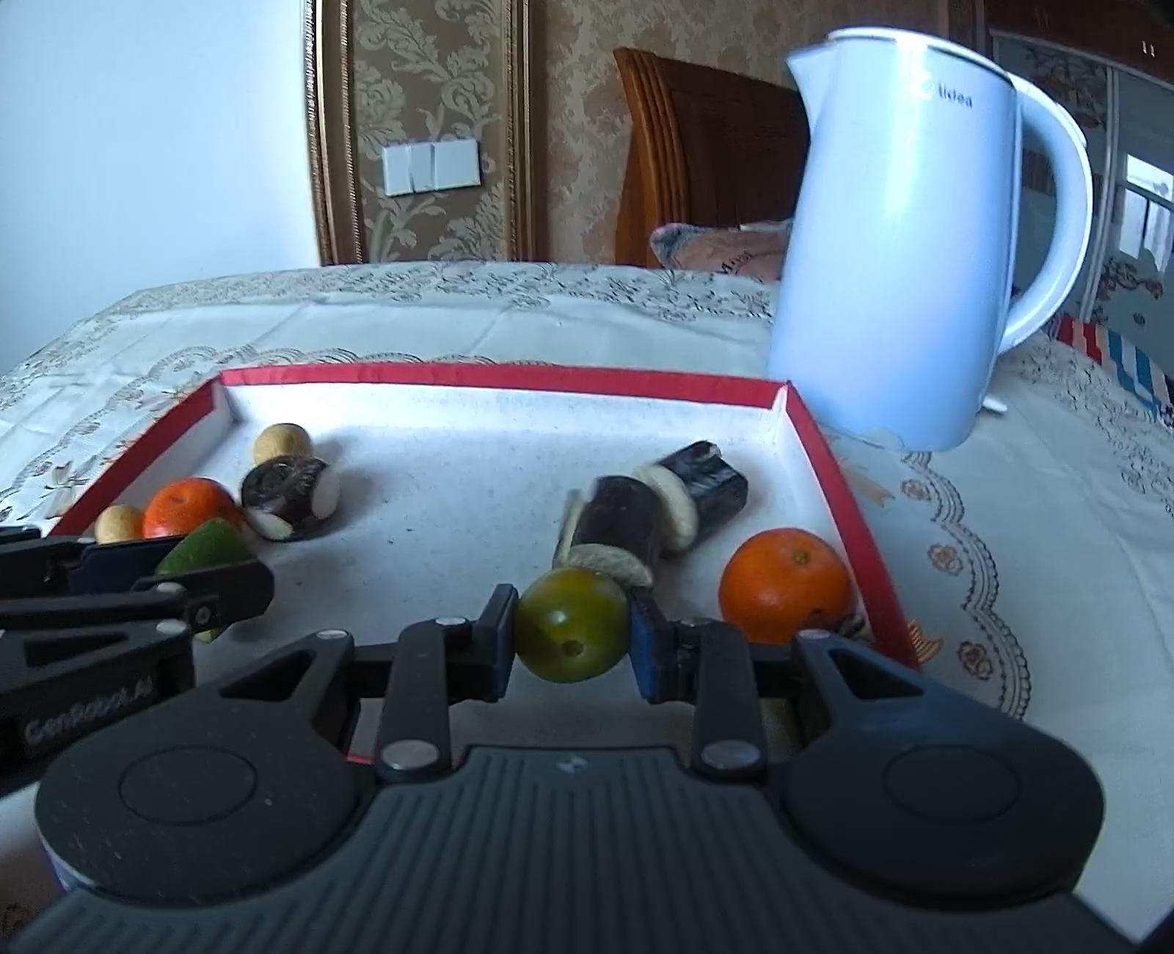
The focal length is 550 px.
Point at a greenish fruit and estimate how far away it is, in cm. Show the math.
Location: (572, 614)
Edge pixels: (571, 567), (571, 682)
Size in pixels = 682 - 567 = 115 px
Actual size ~ 2.8 cm
Depth = focal length * actual size / size in pixels = 550 * 2.8 / 115 = 13.4 cm
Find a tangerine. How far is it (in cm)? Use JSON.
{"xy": [784, 581], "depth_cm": 15.1}
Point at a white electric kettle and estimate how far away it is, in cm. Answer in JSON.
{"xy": [894, 319], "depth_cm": 24.7}
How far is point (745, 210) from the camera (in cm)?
115.3
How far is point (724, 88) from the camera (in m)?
1.042
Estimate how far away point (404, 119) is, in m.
0.778
